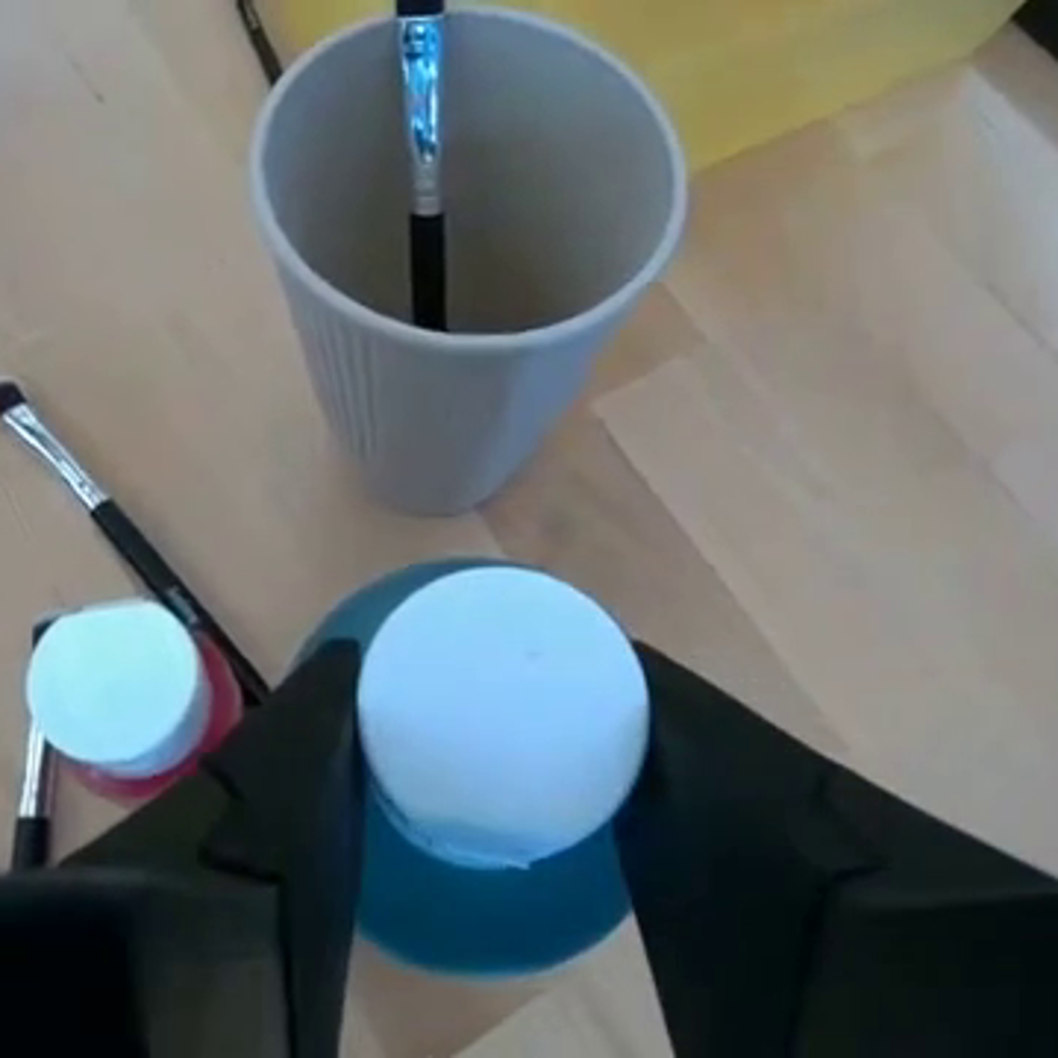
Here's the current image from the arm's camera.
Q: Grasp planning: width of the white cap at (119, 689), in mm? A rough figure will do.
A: About 27 mm
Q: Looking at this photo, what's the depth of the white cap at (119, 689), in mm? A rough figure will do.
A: About 149 mm
